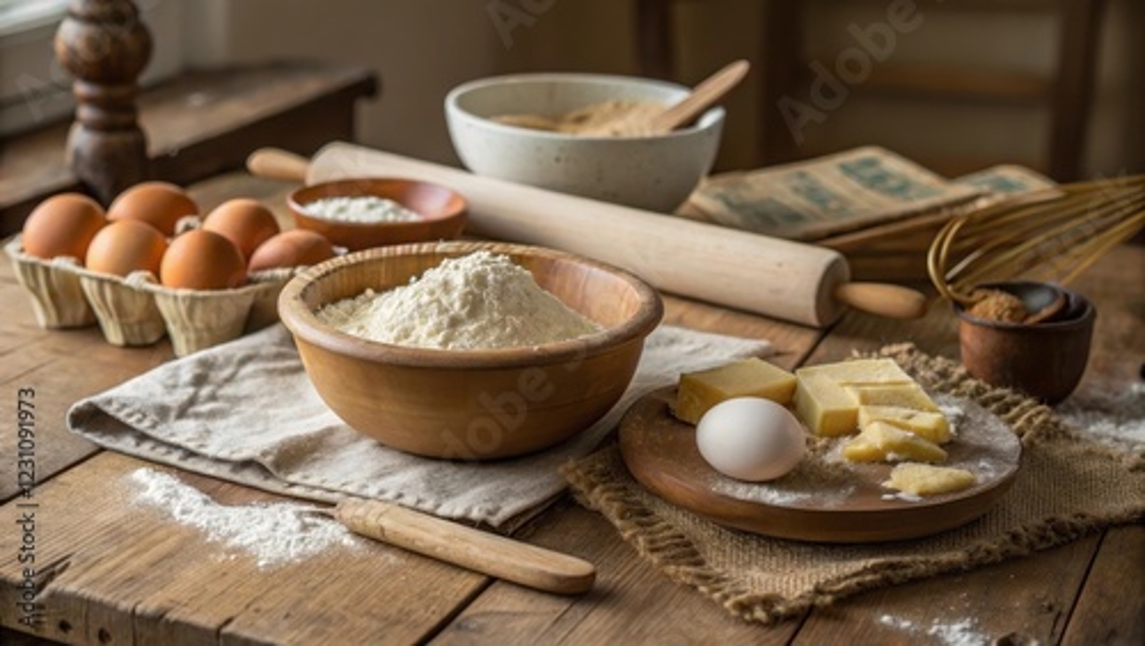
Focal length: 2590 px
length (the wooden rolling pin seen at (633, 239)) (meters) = 0.44
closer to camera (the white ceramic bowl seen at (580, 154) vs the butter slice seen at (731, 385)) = butter slice
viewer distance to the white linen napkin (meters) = 1.43
